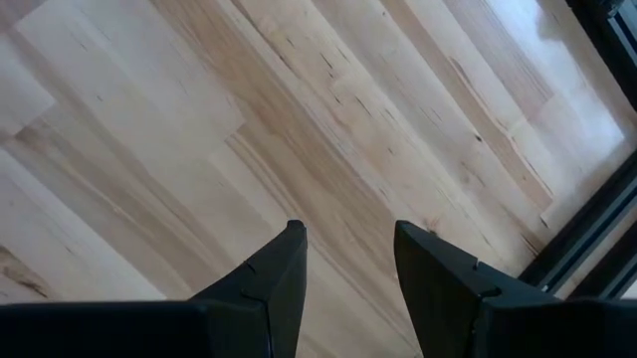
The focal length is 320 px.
<question>From where the camera is, is the surface at (434, 222) the more distant one compared to the surface at (210, 133)? Write 1 for yes and 0 for no.</question>
<answer>1</answer>
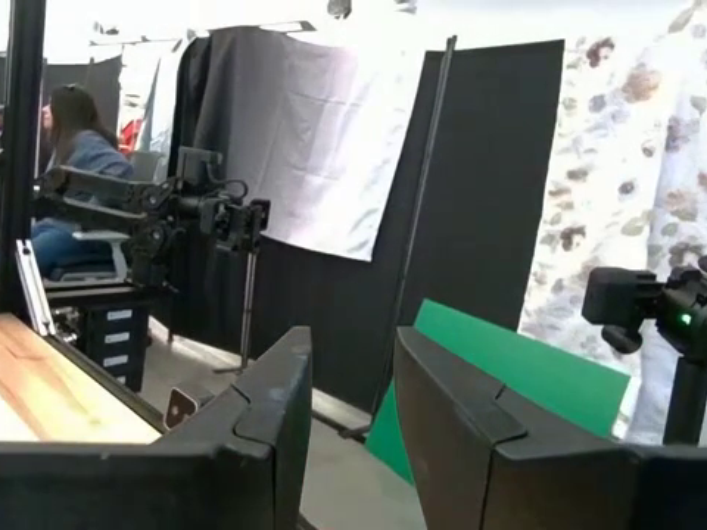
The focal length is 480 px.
<question>From where the camera is, is the surface at (445, 200) the more distant one compared to the surface at (217, 348)? Write 1 for yes and 0 for no.</question>
<answer>0</answer>
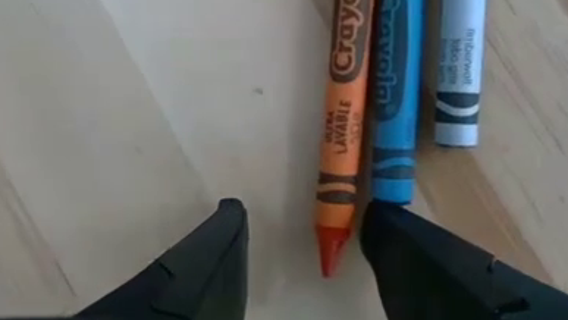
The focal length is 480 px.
<question>From where the camera is, is the surface at (34, 311) the more distant one compared to the surface at (427, 276)? Write 1 for yes and 0 for no.</question>
<answer>1</answer>
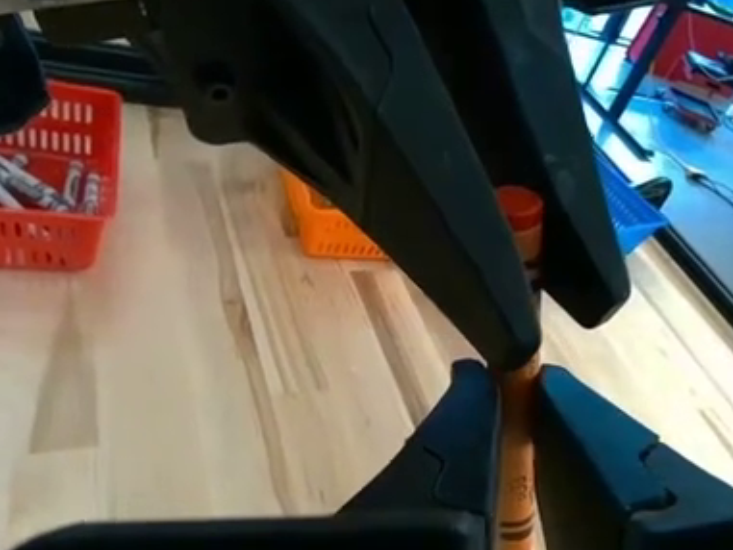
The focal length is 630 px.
<question>From where the camera is, is the surface at (268, 362) the more distant one compared to the surface at (705, 197)? Write 1 for yes and 0 for no.</question>
<answer>0</answer>
